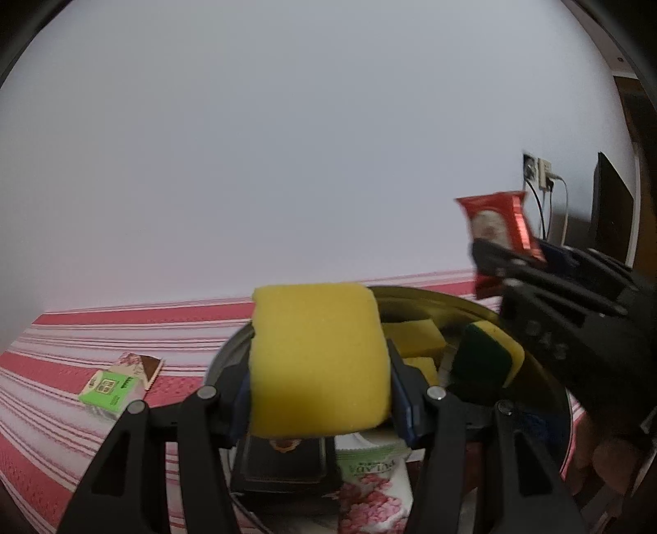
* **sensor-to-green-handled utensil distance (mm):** not in frame
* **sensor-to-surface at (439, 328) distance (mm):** 260
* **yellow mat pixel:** not in this picture
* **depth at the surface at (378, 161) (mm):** 376
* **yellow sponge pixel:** (318, 362)
